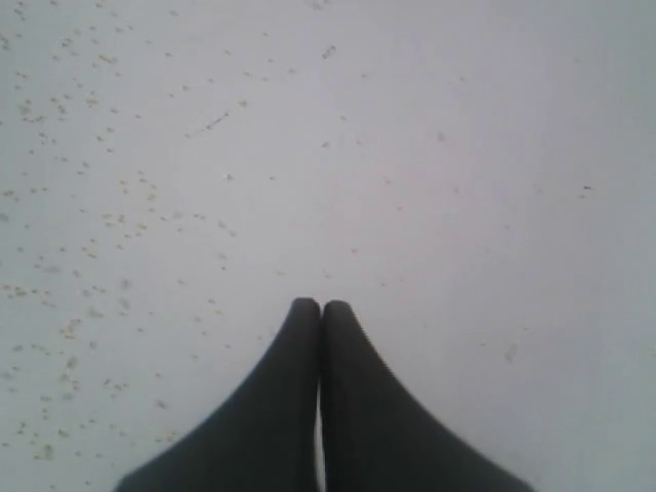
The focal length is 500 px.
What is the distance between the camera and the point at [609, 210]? About 9.9in
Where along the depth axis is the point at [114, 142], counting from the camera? About 9.2in
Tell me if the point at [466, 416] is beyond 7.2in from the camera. Yes
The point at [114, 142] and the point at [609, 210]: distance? About 9.4in
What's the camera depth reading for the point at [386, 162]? About 9.6in
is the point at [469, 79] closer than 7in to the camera No
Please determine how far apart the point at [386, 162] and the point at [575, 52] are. About 4.3in
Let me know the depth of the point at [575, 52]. About 10.0in
